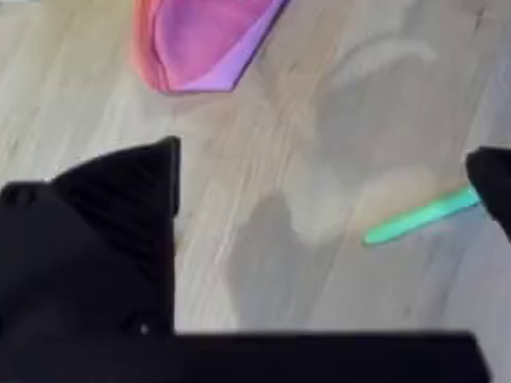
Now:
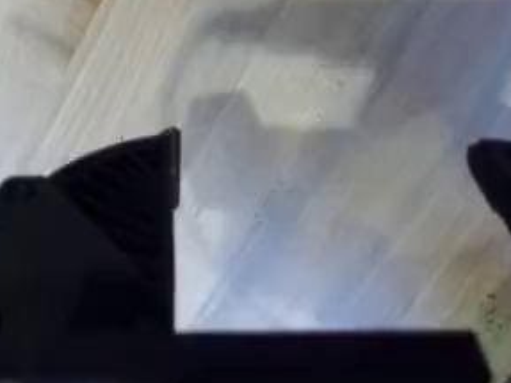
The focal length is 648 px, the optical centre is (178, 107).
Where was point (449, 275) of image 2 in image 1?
out of view
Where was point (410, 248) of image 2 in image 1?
out of view
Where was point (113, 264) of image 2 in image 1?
on the gripper
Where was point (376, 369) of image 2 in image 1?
on the gripper
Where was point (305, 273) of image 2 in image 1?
out of view
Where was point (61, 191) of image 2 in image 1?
on the gripper
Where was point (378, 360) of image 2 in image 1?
on the gripper
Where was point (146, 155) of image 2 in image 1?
on the gripper
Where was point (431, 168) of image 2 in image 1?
out of view
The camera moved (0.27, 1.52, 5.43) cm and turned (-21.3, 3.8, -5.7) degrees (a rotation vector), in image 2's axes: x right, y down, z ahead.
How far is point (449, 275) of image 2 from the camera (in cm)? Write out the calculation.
Match in image 1: out of view, so can't triangulate
Estimated depth ≈ 33.2 cm
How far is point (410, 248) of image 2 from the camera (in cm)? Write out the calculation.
Match in image 1: out of view, so can't triangulate
Estimated depth ≈ 33.6 cm
